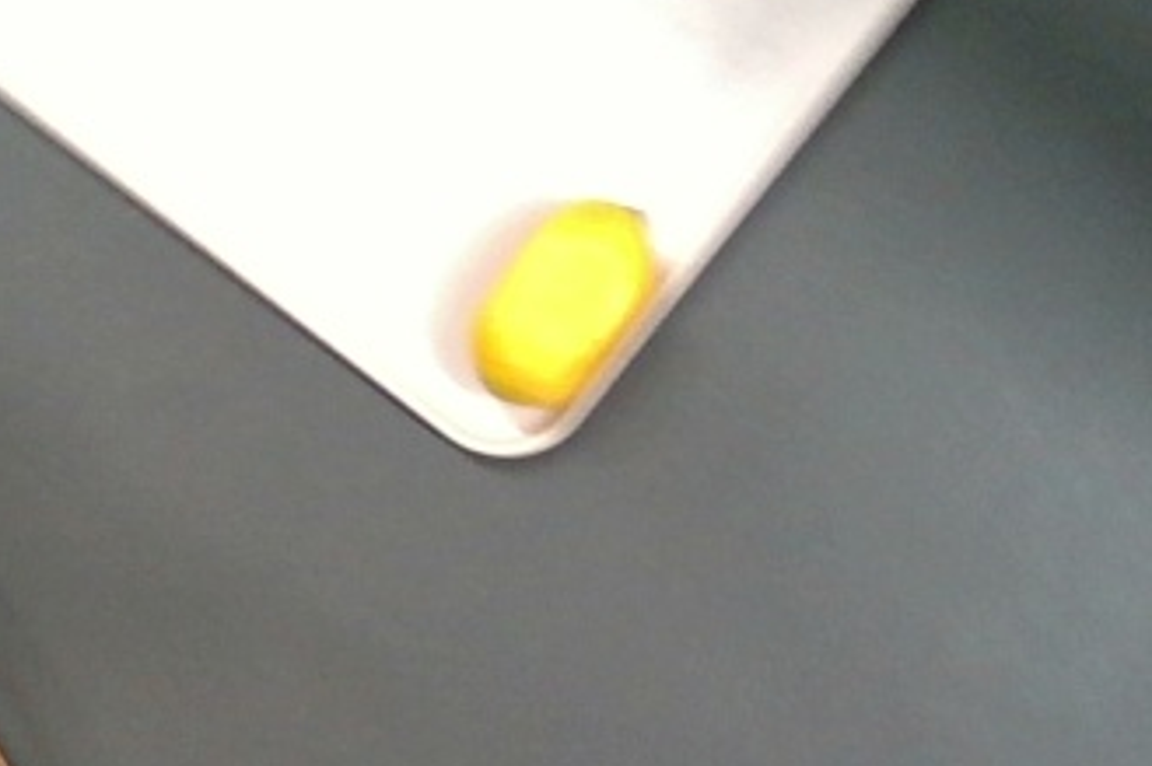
Question: What width must the gripper clear to close on the yellow fruit (cm)? No need to be exact.
Answer: 5 cm

Question: What's your best estimate of how long the yellow fruit is (cm)? No need to be exact.
Answer: 8 cm

